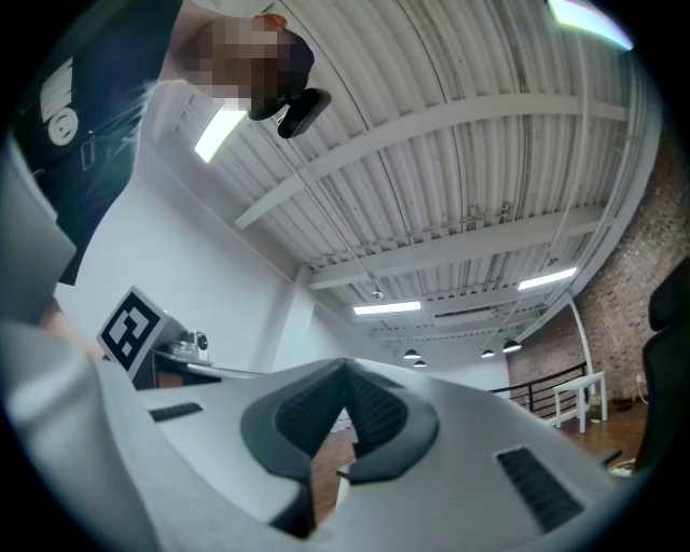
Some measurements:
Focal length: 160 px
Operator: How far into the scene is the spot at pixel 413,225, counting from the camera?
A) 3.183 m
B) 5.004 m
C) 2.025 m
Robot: C) 2.025 m
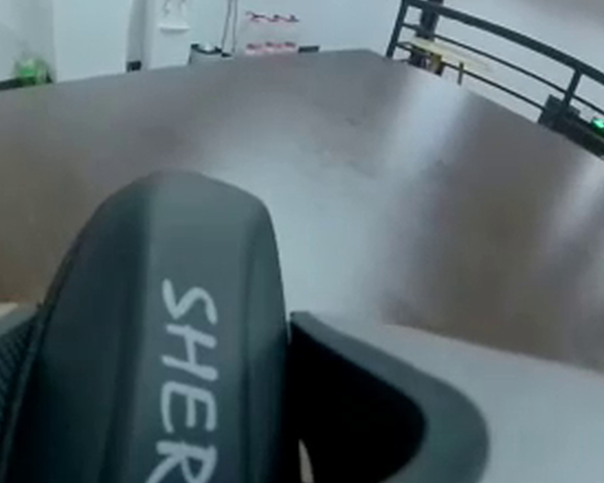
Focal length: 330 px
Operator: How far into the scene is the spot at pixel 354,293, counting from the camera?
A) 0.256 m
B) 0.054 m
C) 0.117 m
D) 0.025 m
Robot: A) 0.256 m
